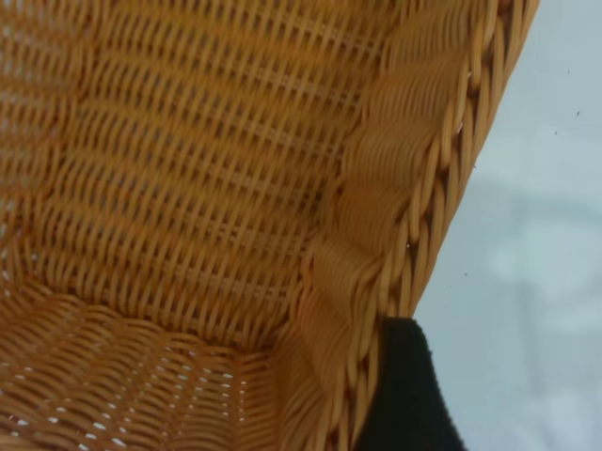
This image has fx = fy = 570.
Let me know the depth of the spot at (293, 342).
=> about 9.9 inches
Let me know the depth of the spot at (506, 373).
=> about 11.4 inches
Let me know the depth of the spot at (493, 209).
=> about 10.9 inches
